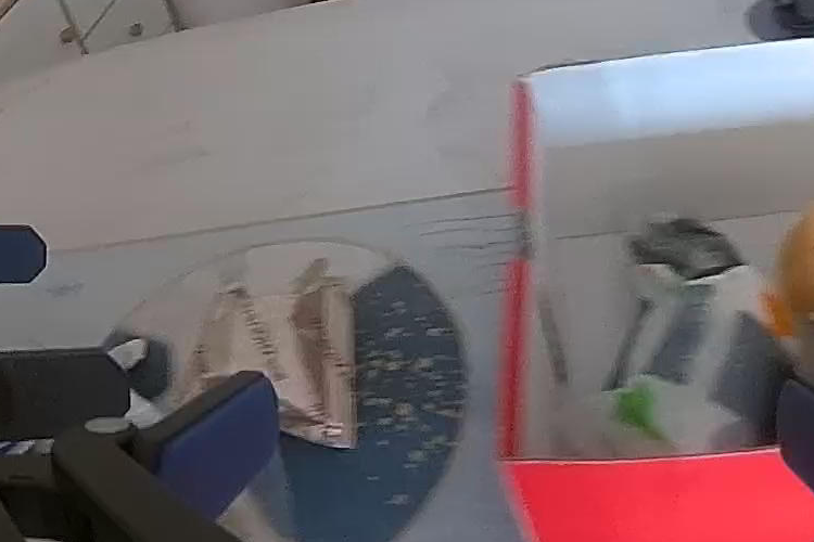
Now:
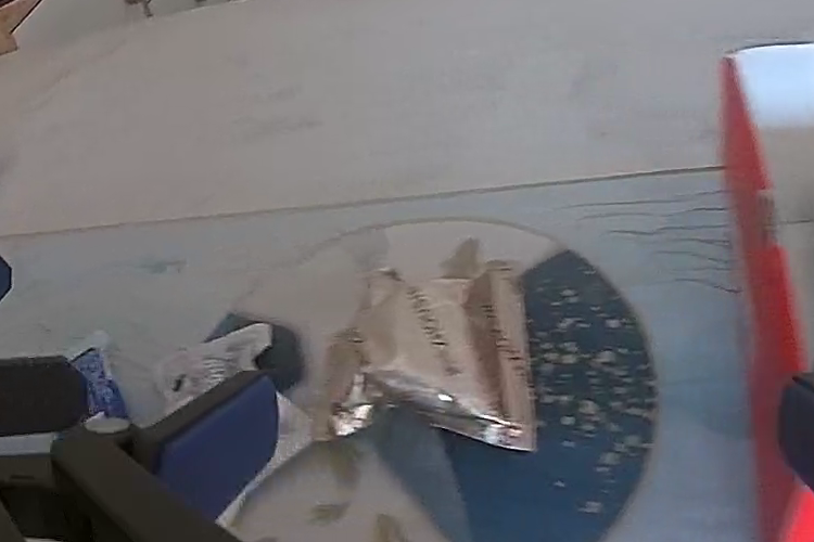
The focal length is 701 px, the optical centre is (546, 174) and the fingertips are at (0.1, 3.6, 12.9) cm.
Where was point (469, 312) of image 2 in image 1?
[297, 324]
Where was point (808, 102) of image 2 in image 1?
[606, 117]
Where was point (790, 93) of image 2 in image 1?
[585, 110]
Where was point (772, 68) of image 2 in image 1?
[565, 87]
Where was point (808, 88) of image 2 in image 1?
[607, 103]
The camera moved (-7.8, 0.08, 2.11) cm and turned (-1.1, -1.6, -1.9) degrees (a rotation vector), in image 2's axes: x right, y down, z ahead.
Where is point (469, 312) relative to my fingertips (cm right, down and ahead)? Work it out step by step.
Match in image 1: (297, 324)
Lens distortion: too large to triangulate
Depth ≈ 31.9 cm
Right of the camera = (x - centre x) * depth / focal length = (469 - 546) * 31.9 / 701 = -3.5 cm
Down from the camera = (y - centre y) * depth / focal length = (312 - 174) * 31.9 / 701 = 6.3 cm
From the fingertips = (right, down, depth) - fingertips = (-3.5, 6.3, 31.9) - (0.1, 3.6, 12.9) = (-3.6, 2.7, 19.0) cm
Would the fingertips close on that exact spot? no
